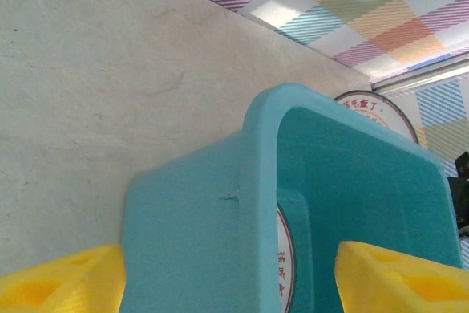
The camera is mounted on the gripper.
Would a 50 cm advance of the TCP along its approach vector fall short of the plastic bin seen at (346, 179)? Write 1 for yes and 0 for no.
0

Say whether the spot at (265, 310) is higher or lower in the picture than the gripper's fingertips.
lower

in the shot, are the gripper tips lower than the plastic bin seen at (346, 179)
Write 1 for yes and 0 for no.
1

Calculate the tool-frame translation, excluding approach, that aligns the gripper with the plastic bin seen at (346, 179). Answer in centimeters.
right: 14.7; down: 14.0

